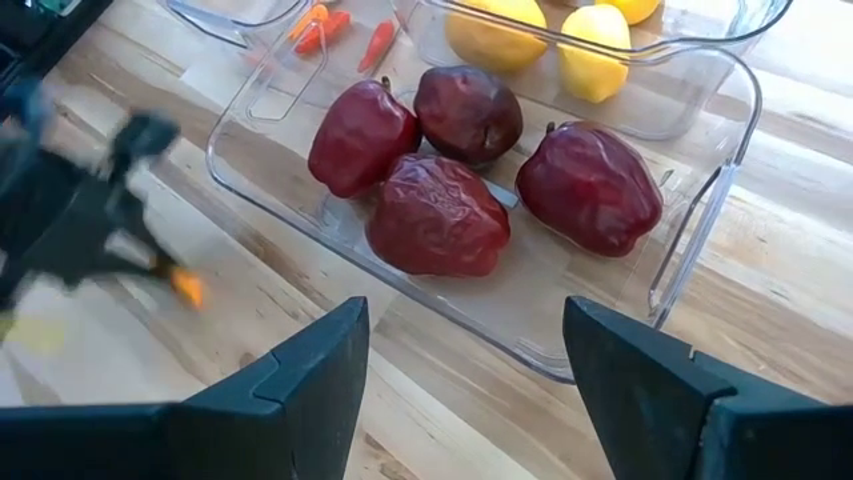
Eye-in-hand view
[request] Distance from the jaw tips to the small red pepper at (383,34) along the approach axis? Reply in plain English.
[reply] Measured along the approach axis, the fingertips are short of the small red pepper at (383,34) by 33.1 cm.
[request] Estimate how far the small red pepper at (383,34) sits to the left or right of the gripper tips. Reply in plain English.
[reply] The lateral offset of the small red pepper at (383,34) from the gripper fingertips is 5.8 cm to the left.
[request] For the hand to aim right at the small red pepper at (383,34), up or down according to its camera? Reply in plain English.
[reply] In the gripper's camera frame, the direction toward the small red pepper at (383,34) is up.
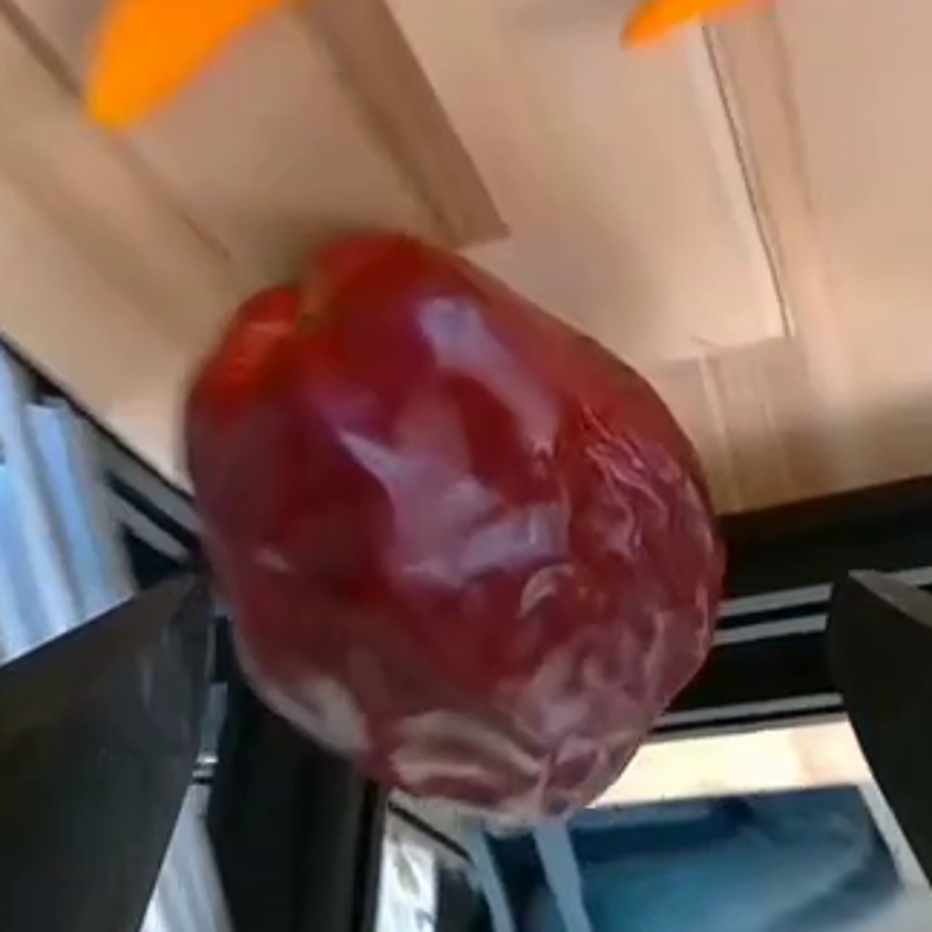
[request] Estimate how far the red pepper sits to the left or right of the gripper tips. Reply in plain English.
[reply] The lateral offset of the red pepper from the gripper fingertips is 0.9 cm to the left.
